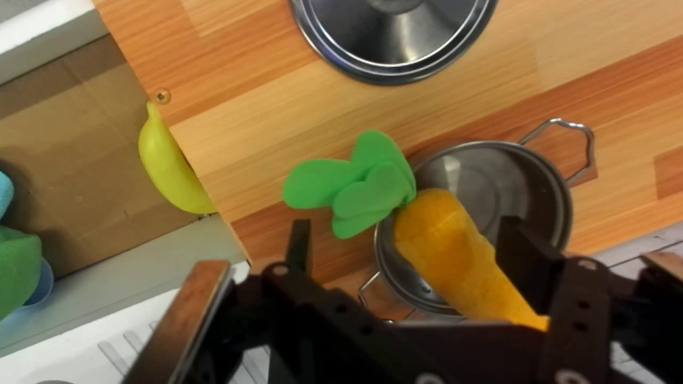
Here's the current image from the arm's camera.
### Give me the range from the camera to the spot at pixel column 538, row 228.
21.4 centimetres

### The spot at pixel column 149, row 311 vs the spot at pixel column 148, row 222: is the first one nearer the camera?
yes

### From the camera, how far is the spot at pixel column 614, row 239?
23.9 centimetres

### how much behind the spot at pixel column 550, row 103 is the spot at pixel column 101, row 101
7.3 centimetres

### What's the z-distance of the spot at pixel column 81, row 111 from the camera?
28.2 centimetres

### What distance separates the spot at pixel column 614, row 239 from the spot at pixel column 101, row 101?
35.3 centimetres

